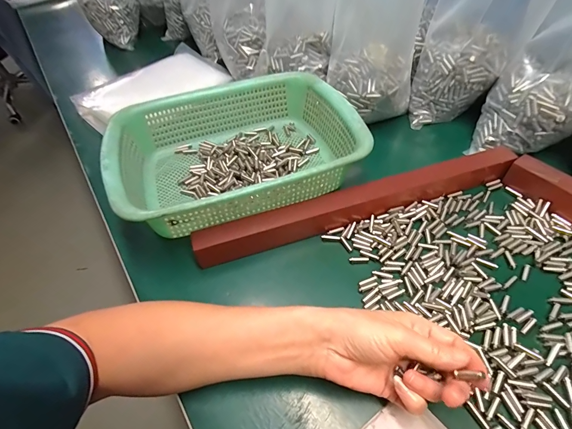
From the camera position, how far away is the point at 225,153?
1.498ft

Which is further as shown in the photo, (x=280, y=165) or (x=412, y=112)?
(x=412, y=112)

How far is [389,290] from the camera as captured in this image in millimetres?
325

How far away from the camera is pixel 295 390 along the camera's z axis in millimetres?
274

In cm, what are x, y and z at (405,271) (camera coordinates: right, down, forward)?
(12.6, 6.0, 33.9)

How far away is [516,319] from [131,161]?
0.460 m

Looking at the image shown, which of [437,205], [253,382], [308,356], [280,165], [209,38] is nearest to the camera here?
[308,356]

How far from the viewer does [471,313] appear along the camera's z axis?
300 millimetres

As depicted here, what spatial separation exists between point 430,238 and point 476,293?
0.073 m

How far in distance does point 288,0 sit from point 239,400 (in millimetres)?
505

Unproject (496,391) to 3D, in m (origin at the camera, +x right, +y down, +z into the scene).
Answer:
(0.173, 0.146, 0.264)

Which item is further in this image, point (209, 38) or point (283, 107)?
point (209, 38)

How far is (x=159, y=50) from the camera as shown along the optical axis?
29.80 inches

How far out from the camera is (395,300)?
31.9 cm

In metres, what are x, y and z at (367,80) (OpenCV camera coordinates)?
(0.113, -0.185, 0.444)

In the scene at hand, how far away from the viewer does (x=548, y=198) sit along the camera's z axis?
37.2 cm

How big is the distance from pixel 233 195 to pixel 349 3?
30.1cm

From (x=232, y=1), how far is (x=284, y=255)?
0.462m

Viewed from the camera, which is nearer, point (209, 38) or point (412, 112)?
point (412, 112)

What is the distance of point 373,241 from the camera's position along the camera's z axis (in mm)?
364

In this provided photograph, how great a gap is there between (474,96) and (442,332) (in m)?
0.372

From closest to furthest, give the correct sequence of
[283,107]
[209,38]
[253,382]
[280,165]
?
[253,382] → [280,165] → [283,107] → [209,38]

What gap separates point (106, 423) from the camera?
377 millimetres
